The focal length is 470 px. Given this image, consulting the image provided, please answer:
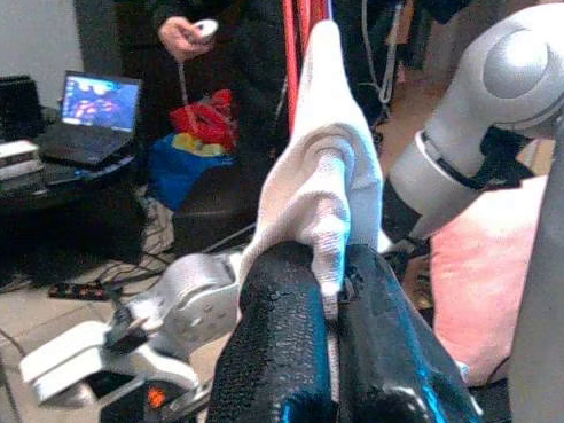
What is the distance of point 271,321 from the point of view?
6.5 cm

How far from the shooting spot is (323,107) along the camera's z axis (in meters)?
0.083

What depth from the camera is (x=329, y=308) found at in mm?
73

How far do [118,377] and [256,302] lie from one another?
0.302 meters

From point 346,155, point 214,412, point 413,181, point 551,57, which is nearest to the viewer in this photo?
point 214,412

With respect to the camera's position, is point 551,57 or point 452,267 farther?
point 452,267

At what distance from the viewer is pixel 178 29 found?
0.944 m

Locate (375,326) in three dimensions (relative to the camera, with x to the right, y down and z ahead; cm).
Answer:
(1.3, 1.6, 6.4)

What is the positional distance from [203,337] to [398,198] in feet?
0.604

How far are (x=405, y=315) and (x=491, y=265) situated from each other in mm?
838

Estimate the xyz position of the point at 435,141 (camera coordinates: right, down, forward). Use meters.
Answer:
(0.111, -0.051, 0.339)

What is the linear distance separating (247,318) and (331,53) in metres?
0.063

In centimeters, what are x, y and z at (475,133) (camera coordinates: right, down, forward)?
(13.0, -5.2, 31.4)

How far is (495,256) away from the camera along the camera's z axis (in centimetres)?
82.2

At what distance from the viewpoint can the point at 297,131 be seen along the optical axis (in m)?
0.085

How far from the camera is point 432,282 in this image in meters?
0.875

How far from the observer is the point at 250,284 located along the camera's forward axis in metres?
0.078

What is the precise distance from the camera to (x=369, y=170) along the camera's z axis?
0.091 meters

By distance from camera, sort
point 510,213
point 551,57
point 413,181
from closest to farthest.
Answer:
point 551,57
point 413,181
point 510,213

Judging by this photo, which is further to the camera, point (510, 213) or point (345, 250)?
point (510, 213)

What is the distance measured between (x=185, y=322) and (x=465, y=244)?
2.069 ft

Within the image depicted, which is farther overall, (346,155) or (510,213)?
(510,213)

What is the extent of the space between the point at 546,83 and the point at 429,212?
118 millimetres
